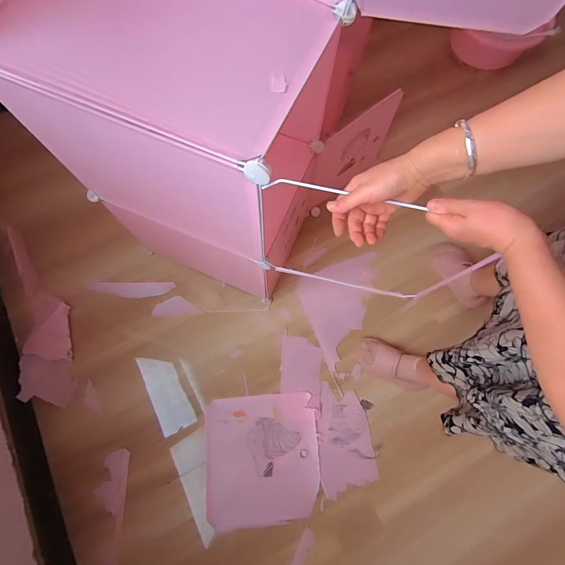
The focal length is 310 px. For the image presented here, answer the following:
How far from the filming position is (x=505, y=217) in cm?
31.6

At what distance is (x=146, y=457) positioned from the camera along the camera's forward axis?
37.50 inches

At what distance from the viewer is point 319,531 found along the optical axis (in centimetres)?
91.7

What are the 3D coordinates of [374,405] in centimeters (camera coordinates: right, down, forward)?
(29.7, 39.7, 100.3)

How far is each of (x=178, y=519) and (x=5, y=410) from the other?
599 mm

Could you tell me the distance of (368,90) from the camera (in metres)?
1.520

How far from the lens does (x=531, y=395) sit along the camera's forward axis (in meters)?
0.404

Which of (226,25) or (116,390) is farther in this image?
(116,390)

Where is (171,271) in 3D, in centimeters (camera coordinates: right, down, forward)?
(-40.1, -3.9, 112.3)

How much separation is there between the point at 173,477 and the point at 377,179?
100.7cm

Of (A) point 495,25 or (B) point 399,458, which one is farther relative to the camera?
(B) point 399,458

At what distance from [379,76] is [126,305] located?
152.0 centimetres

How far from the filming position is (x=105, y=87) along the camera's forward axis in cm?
63.5

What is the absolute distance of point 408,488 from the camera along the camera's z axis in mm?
952

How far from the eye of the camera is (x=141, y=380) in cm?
103.0

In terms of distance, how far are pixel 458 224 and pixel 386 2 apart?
0.428 m

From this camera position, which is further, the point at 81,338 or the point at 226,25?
the point at 81,338

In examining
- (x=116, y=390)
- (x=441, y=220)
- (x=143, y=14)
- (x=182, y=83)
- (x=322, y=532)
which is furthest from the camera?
(x=116, y=390)

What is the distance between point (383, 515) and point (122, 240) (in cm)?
127.6

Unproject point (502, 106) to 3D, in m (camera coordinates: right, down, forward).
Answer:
(0.210, -0.168, 0.297)

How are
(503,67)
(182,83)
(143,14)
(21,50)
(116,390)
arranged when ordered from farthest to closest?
(503,67)
(116,390)
(182,83)
(143,14)
(21,50)

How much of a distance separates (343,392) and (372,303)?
1.044ft

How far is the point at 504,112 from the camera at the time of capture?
0.295 m
